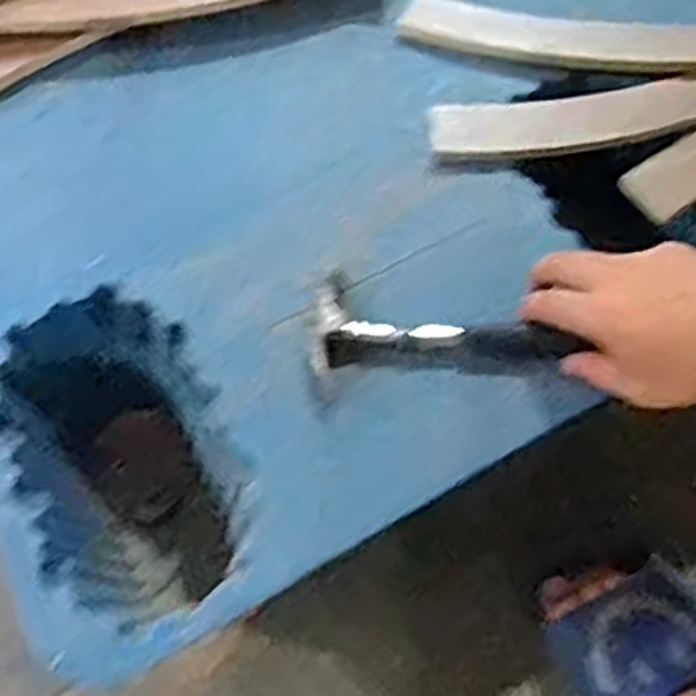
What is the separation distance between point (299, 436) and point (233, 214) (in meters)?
0.18

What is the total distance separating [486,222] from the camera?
0.72 meters

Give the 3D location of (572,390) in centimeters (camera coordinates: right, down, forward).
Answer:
(15.0, 2.7, 66.4)

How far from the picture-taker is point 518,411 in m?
0.67

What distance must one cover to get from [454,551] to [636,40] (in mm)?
423

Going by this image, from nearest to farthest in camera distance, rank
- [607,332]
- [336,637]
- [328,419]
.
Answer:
[607,332]
[328,419]
[336,637]

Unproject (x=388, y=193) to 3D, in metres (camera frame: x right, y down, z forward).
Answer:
(0.031, -0.117, 0.739)

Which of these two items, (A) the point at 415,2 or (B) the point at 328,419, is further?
(A) the point at 415,2

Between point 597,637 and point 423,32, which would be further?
point 423,32

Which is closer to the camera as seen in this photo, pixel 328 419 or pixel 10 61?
pixel 328 419

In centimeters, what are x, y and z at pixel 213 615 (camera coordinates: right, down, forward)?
(-8.2, 16.2, 65.6)

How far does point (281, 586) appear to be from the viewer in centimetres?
66.6

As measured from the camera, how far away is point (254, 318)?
2.290 ft

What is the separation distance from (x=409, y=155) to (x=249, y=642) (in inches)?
14.57

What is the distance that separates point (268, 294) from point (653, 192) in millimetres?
295

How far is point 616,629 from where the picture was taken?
2.249 ft

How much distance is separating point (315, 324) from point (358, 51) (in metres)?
0.26

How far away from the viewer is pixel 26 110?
79.3 centimetres

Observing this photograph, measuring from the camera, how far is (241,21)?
0.82 m

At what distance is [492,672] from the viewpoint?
2.405 ft

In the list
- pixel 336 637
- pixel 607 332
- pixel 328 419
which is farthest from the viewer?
pixel 336 637

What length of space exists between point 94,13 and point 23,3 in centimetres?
5.6

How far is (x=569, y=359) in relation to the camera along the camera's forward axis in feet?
2.18
